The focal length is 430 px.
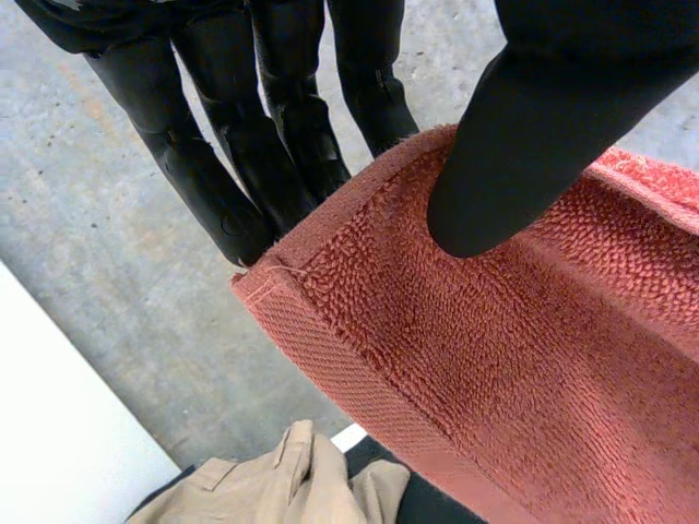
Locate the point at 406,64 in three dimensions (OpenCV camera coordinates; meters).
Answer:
(0.081, -0.289, 0.615)

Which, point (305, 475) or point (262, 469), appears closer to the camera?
point (305, 475)

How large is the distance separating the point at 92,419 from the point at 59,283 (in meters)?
0.192

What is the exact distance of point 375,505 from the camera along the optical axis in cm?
34.7

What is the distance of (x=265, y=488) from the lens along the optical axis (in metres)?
0.427

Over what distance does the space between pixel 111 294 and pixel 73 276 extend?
0.179 feet

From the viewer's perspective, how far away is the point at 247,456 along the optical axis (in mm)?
677

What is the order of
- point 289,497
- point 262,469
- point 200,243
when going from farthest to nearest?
point 200,243 → point 262,469 → point 289,497

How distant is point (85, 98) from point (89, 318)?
0.982 feet

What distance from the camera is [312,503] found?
1.176ft

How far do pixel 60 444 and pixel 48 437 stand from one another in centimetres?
1.7

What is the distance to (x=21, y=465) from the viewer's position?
0.442m

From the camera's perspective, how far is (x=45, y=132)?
1.828ft

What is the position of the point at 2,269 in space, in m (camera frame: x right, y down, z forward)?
(-0.466, 0.005, 0.569)

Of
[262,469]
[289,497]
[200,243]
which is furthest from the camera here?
[200,243]

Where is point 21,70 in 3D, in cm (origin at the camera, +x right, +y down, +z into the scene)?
(-41.9, -24.9, 54.1)

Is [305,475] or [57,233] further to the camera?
[57,233]

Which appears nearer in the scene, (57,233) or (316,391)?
(57,233)

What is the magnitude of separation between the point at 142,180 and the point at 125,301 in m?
0.174

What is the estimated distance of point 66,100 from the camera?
21.86 inches

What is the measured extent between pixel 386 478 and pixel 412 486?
25mm

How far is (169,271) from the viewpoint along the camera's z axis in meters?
0.613

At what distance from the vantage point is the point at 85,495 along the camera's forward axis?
0.487 meters
